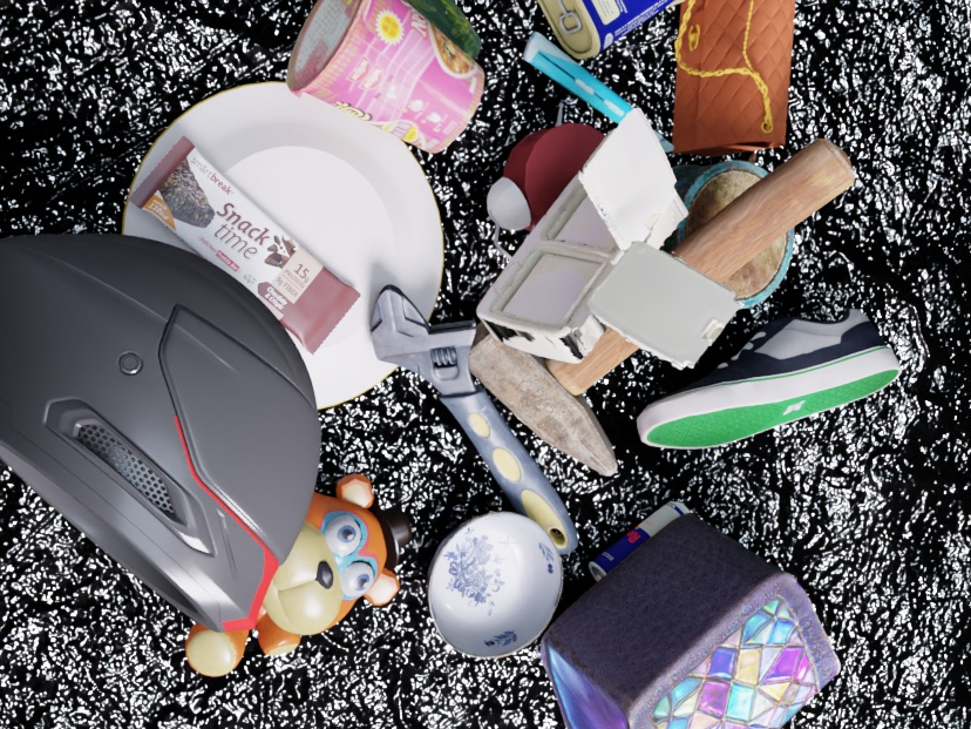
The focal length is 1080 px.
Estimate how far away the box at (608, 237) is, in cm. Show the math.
Edge pixels: (655, 133), (497, 338)
Actual span across the view ≈ 16.6 cm
Span in pixels = √((655 − 497)² + (338 − 133)²) = 259 px
Distance from the camera = focal length × actual span ÷ span in pixels = 1080 × 16.6 ÷ 259 = 69.2 cm
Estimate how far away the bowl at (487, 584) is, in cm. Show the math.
Edge pixels: (495, 512), (495, 658)
Actual span across the view ≈ 11.4 cm
Span in pixels = 658 − 512 = 146 px
Distance from the camera = focal length × actual span ÷ span in pixels = 1080 × 11.4 ÷ 146 = 84.3 cm
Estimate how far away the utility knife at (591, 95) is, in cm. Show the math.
Edge pixels: (527, 43), (672, 151)
Actual span across the view ≈ 14.0 cm
Span in pixels = √((672 − 527)² + (151 − 43)²) = 181 px
Distance from the camera = focal length × actual span ÷ span in pixels = 1080 × 14.0 ÷ 181 = 83.5 cm
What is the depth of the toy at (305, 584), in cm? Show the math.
Edge pixels: (371, 484), (198, 673)
Actual span across the view ≈ 17.9 cm
Span in pixels = √((371 − 198)² + (673 − 484)²) = 256 px
Distance from the camera = focal length × actual span ÷ span in pixels = 1080 × 17.9 ÷ 256 = 75.5 cm
